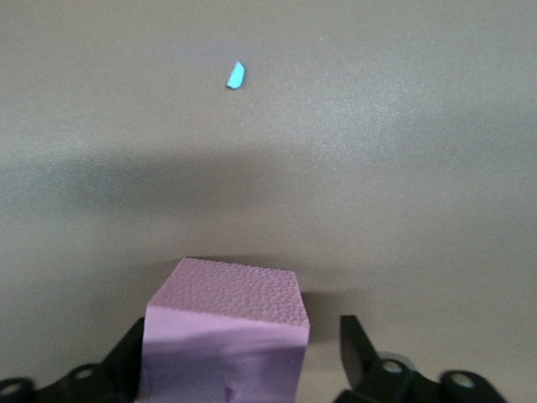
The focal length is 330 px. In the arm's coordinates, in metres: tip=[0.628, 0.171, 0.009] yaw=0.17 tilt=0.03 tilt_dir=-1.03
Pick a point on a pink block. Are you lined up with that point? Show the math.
Pink block: at (226, 337)
Spot straight below the gripper: (249, 321)
Offset right in the image ≈ -0.005 m
Offset up in the image ≈ 0.018 m, ignoring height (the point only appears below the landing spot because of the viewpoint)
Image right, in the arm's axes = (cos(yaw), sin(yaw)) = (cos(0.17), sin(0.17)) = (0.986, 0.169)
Image up, in the arm's axes = (-sin(yaw), cos(yaw)) = (-0.169, 0.986)
Move = offset right × image right + offset up × image up = -0.005 × (0.986, 0.169) + 0.018 × (-0.169, 0.986) = (-0.008, 0.017) m
New position = tip + move = (0.628, 0.171) + (-0.008, 0.017) = (0.620, 0.188) m
Distance to move = √((-0.008)² + 0.017²) = 0.019 m
Lined up (within 0.02 m)? 0.019 < 0.02, so yes
